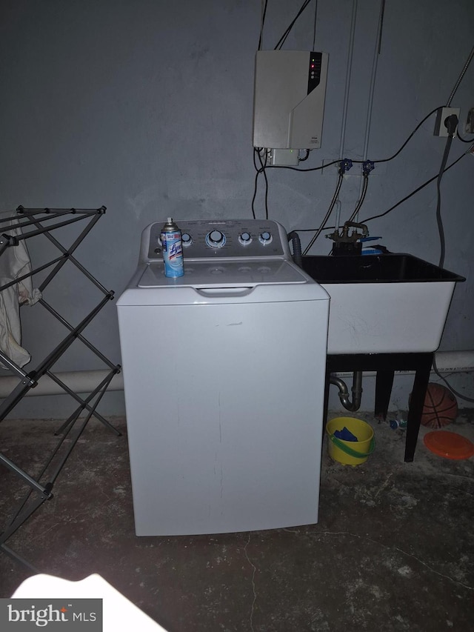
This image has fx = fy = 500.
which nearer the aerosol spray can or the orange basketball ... The aerosol spray can
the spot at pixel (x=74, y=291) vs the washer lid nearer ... The washer lid
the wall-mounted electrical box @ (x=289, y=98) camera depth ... 2.17 m
